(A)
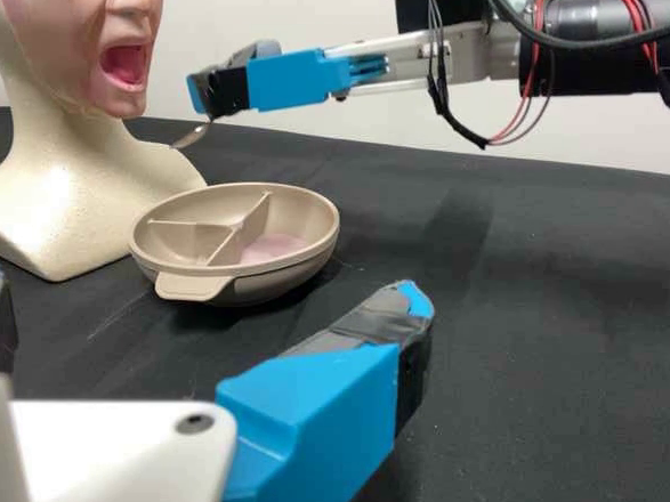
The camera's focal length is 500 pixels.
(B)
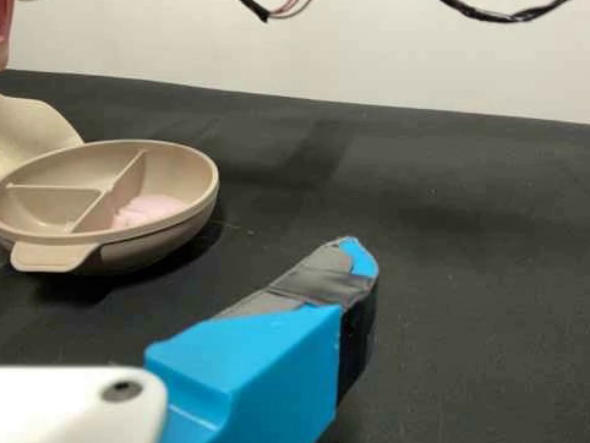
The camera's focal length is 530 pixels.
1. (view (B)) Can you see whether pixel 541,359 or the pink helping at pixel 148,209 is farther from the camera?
the pink helping at pixel 148,209
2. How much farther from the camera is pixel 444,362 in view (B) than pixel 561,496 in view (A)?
6.1 centimetres
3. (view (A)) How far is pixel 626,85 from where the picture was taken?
28.7 centimetres
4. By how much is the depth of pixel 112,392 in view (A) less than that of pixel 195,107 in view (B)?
33.1 centimetres
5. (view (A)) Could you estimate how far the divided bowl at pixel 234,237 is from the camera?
37.4 centimetres
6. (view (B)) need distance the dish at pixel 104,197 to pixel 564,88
52.4 centimetres
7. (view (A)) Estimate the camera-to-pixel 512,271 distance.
40.6 centimetres
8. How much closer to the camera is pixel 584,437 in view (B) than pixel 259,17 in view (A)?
47.5 centimetres
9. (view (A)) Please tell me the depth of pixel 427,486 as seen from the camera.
25.1 centimetres
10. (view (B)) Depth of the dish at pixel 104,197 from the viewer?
36.5 centimetres
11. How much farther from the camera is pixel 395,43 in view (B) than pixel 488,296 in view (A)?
27.6 centimetres
